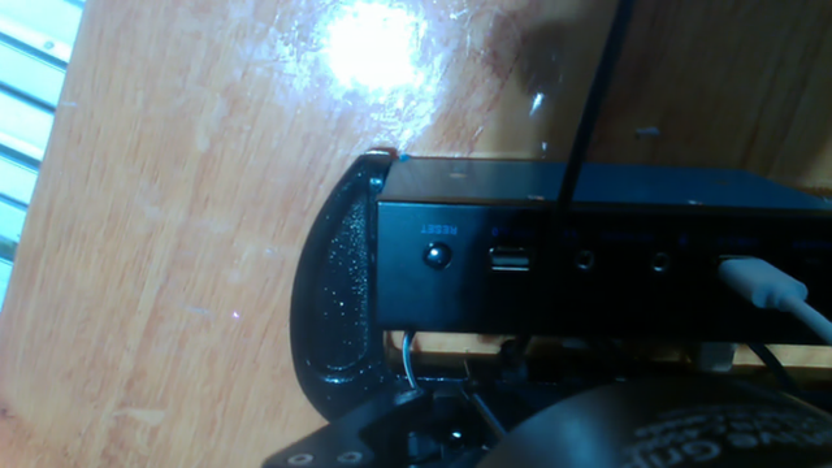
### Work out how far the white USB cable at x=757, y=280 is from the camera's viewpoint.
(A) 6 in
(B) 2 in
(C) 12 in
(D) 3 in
(A)

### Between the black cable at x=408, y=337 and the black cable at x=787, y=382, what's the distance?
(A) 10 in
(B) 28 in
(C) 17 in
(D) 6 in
(D)

